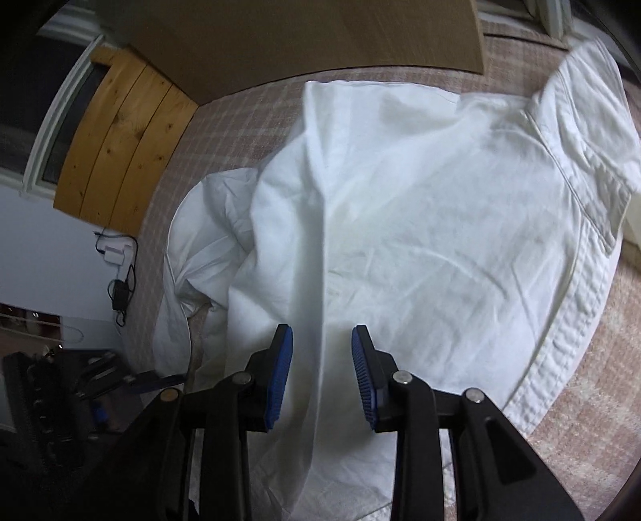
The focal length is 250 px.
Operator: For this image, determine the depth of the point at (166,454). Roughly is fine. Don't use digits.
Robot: Four centimetres
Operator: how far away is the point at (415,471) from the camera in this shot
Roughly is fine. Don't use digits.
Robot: Four centimetres
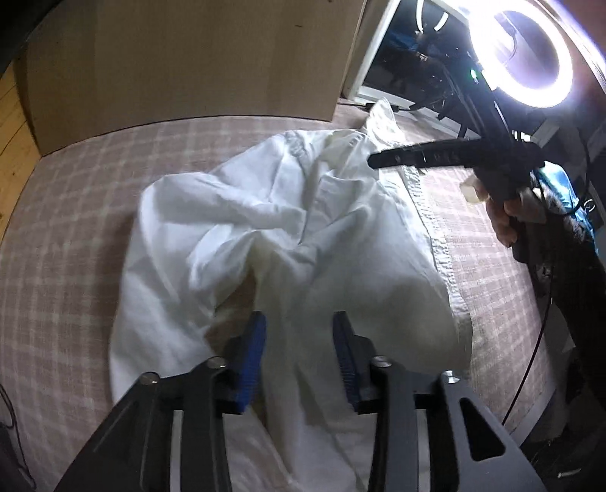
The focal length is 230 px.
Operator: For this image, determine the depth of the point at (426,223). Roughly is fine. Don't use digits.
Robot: Twenty-eight centimetres
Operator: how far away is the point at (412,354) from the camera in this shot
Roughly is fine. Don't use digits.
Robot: Fifteen centimetres
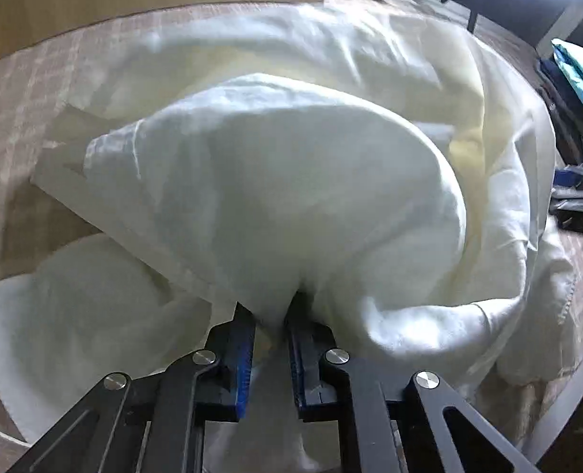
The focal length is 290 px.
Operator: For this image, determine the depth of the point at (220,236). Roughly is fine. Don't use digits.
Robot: Ten centimetres
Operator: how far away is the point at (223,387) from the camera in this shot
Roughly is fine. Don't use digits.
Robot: Seven centimetres
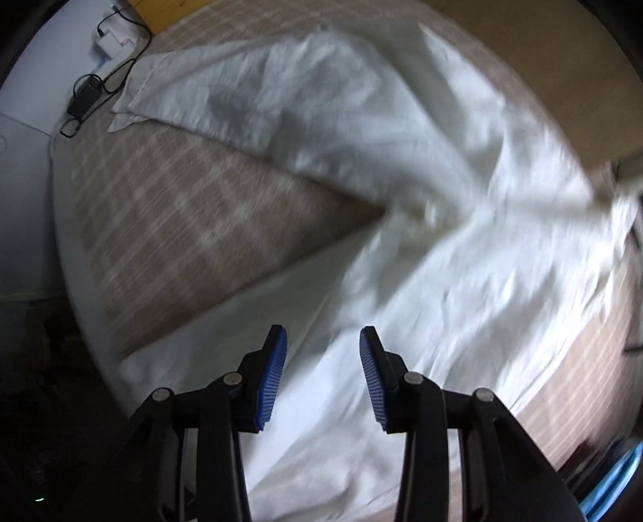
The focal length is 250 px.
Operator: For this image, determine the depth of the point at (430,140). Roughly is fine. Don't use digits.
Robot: Fourteen centimetres
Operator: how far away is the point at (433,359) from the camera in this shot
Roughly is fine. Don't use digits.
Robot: Fourteen centimetres
